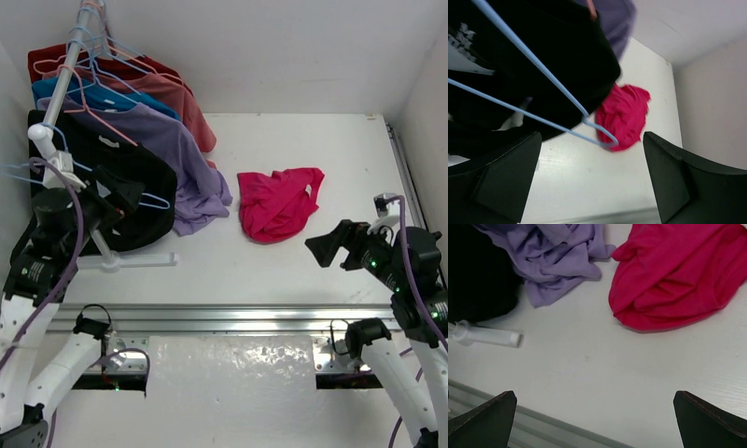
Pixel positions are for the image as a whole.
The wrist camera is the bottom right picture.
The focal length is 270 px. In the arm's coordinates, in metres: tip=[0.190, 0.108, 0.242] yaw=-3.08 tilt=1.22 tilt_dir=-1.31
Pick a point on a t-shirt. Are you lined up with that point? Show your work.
T-shirt: pixel (674, 273)
Going straight down, the gripper lands at: (683, 424)
Offset right in the image ≈ 0.019 m (measured in the arm's xy plane; from this camera angle, the point appears left of the landing spot)
Offset up in the image ≈ 0.200 m
Image right, in the arm's axes = (cos(yaw), sin(yaw)) = (cos(-3.08), sin(-3.08)) = (-0.998, -0.062)
Image up, in the arm's axes = (-sin(yaw), cos(yaw)) = (0.062, -0.998)
Move = offset right · image right + offset up · image up = 0.019 · (-0.998, -0.062) + 0.200 · (0.062, -0.998) = (-0.007, -0.201) m
New position = tip + move = (0.190, 0.108) + (-0.007, -0.201) = (0.183, -0.093) m
Distance to move = √((-0.007)² + (-0.201)²) = 0.201 m
Lined up (within 0.02 m)? 0.201 ≥ 0.02, so no
